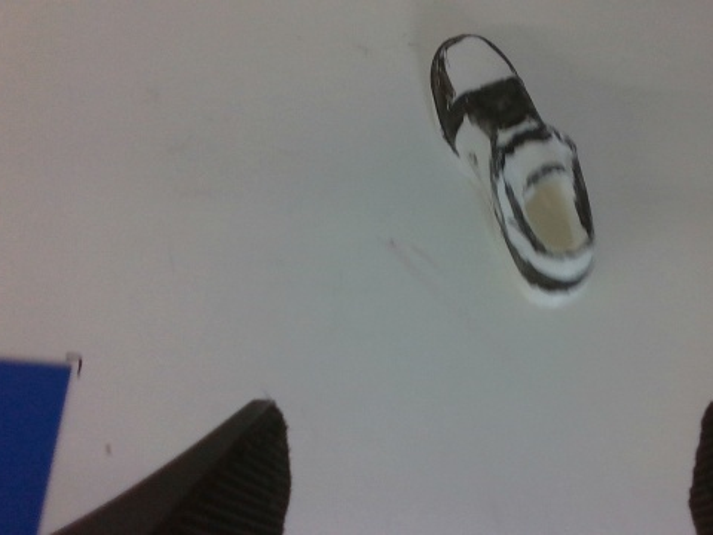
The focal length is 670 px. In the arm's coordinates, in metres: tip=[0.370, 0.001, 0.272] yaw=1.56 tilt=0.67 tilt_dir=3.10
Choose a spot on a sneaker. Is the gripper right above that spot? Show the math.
Sneaker: pixel (519, 164)
Where the gripper would land: (458, 472)
Gap right in the picture ≈ 0.028 m
Gap up in the picture ≈ 0.145 m
Picture right, in the arm's axes = (cos(yaw), sin(yaw)) = (cos(1.56), sin(1.56)) = (0.011, 1.000)
Picture up, in the arm's axes = (-sin(yaw), cos(yaw)) = (-1.000, 0.011)
Move = gap right × picture right + gap up × picture up = 0.028 × (0.011, 1.000) + 0.145 × (-1.000, 0.011) = (-0.145, 0.030) m
Target = tip + move = (0.370, 0.001) + (-0.145, 0.030) = (0.225, 0.031) m
Length of the move = √((-0.145)² + 0.030²) = 0.148 m
Lined up (within 0.02 m)? 0.148 ≥ 0.02, so no
